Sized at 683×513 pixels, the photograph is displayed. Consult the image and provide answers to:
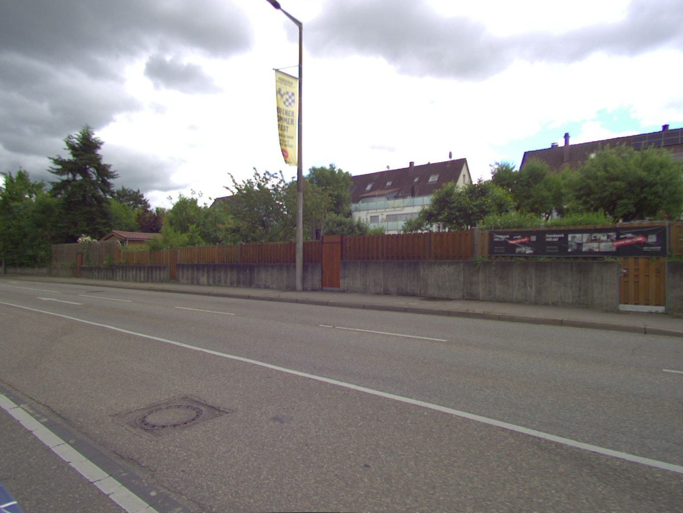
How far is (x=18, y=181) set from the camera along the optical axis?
44.1 metres

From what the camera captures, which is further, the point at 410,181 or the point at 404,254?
the point at 410,181

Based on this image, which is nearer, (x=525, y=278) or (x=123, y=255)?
(x=525, y=278)

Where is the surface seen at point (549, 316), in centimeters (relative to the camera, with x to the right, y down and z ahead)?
(463, 129, 987)

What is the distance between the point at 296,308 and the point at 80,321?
5724 millimetres

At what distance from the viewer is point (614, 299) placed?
11321mm

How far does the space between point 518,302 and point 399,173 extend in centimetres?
4553

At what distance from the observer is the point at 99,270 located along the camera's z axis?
3014 centimetres

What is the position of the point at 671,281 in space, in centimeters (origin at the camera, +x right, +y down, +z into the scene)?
(784, 57, 1076)

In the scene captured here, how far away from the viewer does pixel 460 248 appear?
13982 millimetres

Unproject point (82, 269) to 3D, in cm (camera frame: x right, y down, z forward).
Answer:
(-2038, 100, 3212)

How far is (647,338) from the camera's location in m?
7.97

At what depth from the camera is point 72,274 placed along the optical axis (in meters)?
33.3

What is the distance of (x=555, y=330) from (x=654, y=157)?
48.4 feet

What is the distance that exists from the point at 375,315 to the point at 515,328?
3.30 m

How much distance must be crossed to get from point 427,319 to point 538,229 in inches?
188

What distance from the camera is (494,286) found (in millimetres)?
13110

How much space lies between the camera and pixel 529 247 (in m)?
12.8

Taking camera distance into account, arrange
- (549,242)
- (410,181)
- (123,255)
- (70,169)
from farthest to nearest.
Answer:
1. (410,181)
2. (70,169)
3. (123,255)
4. (549,242)

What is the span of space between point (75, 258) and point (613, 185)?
3681 centimetres

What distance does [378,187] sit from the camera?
5650cm

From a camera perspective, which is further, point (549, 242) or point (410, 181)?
point (410, 181)

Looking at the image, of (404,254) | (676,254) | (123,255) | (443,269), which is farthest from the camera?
(123,255)
